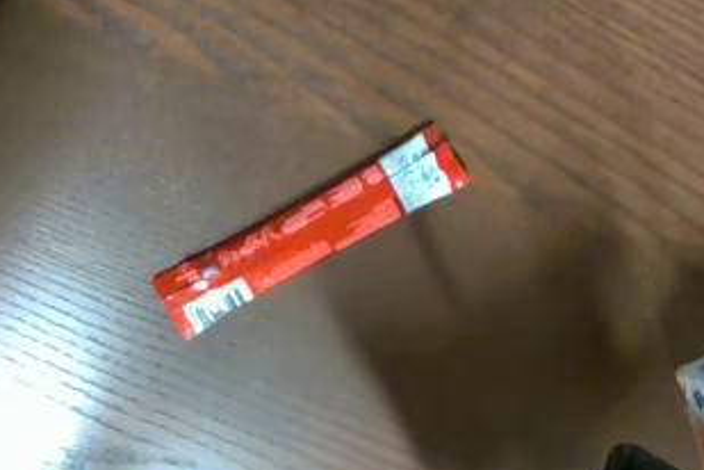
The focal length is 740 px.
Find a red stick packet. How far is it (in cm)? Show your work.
Pixel: (406, 176)
Edges: (169, 310), (453, 150)
Apparent size = sqrt((453 - 169)^2 + (310 - 150)^2) = 326 px
Real size ≈ 15.7 cm
Distance = focal length * real size / apparent size = 740 * 15.7 / 326 = 35.6 cm
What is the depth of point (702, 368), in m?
0.327
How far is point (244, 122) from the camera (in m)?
0.353
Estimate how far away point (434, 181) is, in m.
0.359
